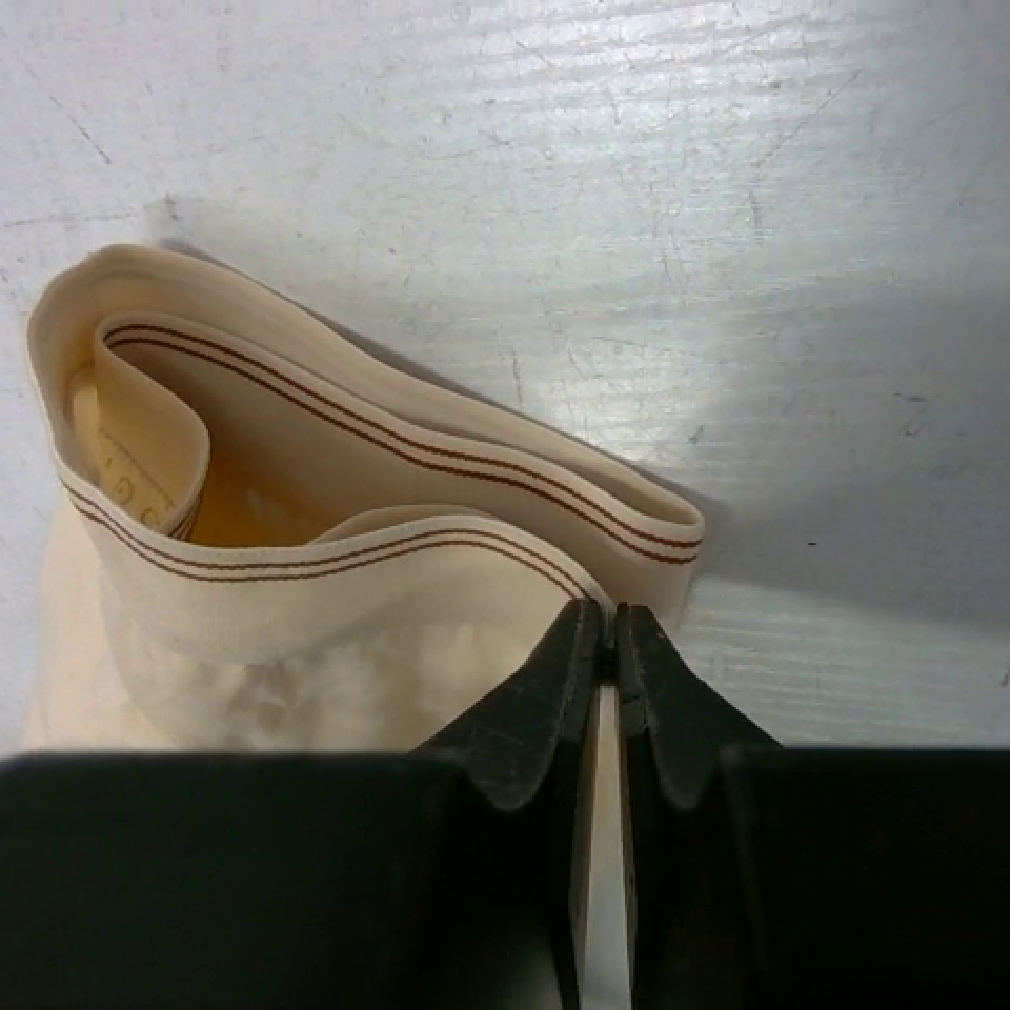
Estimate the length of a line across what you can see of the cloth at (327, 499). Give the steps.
Physical size ≈ 12.0 cm
Edge pixels: (64, 497), (689, 503)
Size in pixels = √((689 - 64)² + (503 - 497)²) = 625 px
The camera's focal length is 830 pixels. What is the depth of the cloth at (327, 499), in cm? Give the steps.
Distance = focal length · physical size / size in pixels = 830 · 12.0 / 625 = 15.9 cm
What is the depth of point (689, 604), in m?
0.166
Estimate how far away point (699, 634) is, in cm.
16.8
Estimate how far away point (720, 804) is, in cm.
3.9
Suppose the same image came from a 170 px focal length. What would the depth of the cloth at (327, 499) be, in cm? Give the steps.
Distance = focal length · physical size / size in pixels = 170 · 12.0 / 625 = 3.3 cm
